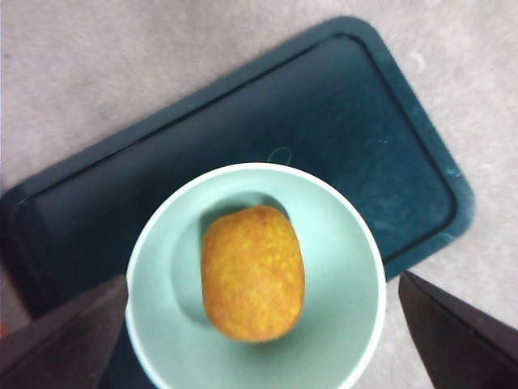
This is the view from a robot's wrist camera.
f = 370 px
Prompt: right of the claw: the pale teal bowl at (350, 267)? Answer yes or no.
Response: Yes.

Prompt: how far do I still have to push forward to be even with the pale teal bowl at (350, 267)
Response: About 64 millimetres, forward only.

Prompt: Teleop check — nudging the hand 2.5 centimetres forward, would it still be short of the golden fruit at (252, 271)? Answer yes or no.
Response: Yes.

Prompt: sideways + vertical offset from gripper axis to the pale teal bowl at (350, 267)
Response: Shift 44 millimetres to the right and 33 millimetres down.

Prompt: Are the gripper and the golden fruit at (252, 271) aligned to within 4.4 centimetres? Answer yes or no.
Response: Yes.

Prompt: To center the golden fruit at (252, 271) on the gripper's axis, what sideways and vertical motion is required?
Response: The alignment correction needed for the golden fruit at (252, 271) in the tool frame is 8 millimetres to the left and 32 millimetres down.

